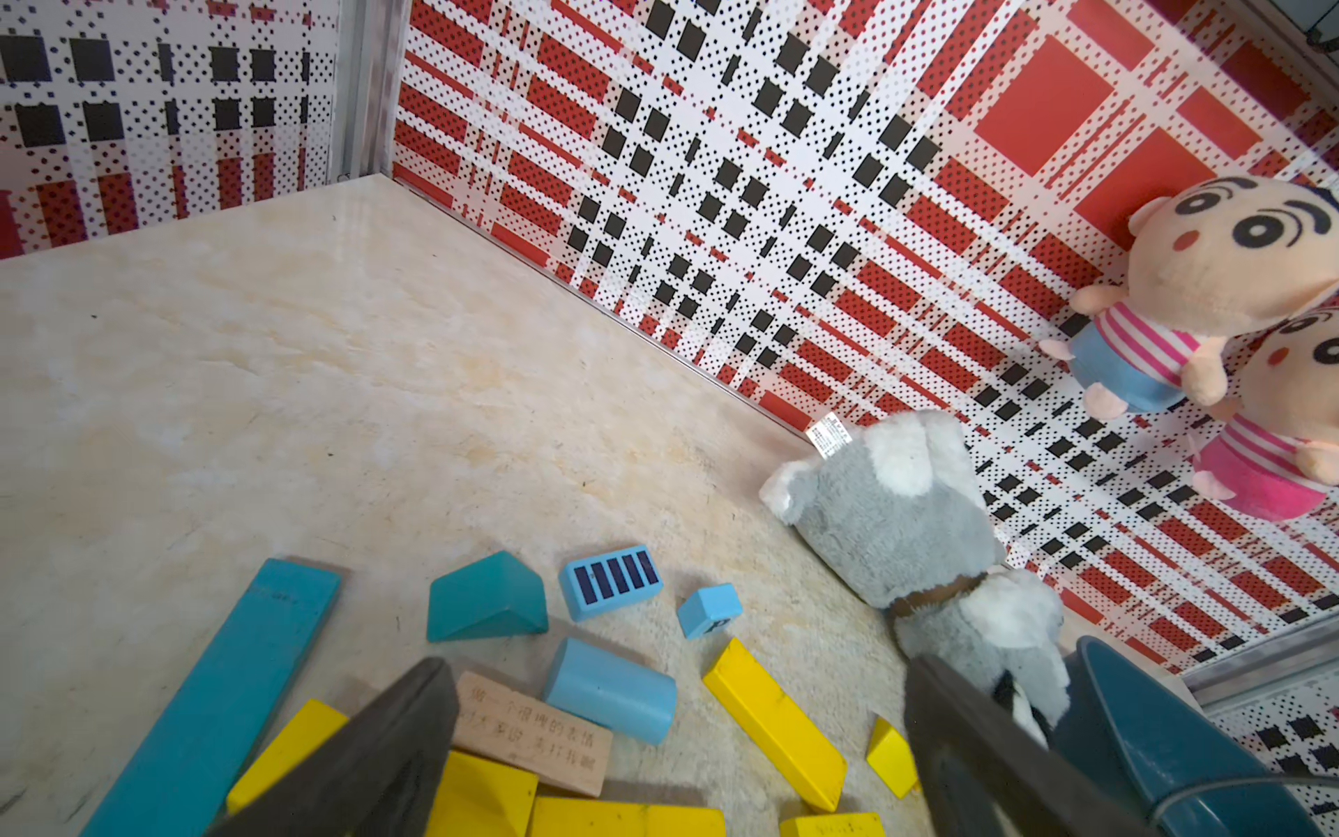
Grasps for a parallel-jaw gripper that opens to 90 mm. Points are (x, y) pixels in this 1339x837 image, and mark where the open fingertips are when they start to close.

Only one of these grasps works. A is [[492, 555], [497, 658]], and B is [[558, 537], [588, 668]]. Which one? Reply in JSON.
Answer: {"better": "A", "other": "misses"}

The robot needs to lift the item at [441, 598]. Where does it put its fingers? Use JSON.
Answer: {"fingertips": [[483, 532], [507, 688]]}

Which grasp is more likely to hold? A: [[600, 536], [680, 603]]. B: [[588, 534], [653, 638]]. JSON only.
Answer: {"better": "B", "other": "slips"}

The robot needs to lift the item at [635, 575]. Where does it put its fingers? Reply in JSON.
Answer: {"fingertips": [[593, 547], [626, 628]]}

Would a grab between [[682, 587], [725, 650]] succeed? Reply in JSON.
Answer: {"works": true}

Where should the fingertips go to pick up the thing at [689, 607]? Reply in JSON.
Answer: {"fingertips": [[690, 586], [715, 653]]}

